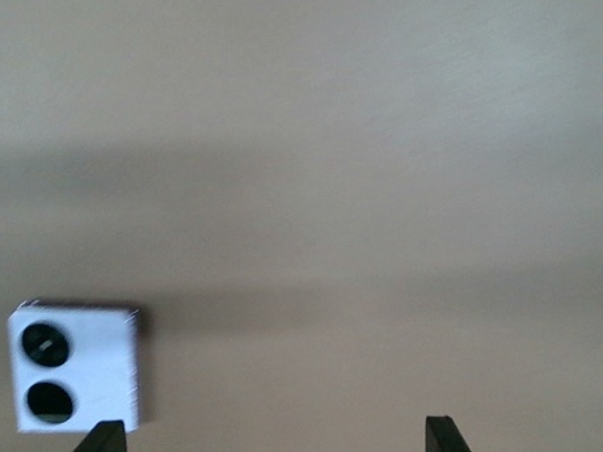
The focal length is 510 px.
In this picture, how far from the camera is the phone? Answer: roughly 0.317 metres
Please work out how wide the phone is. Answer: roughly 0.078 metres
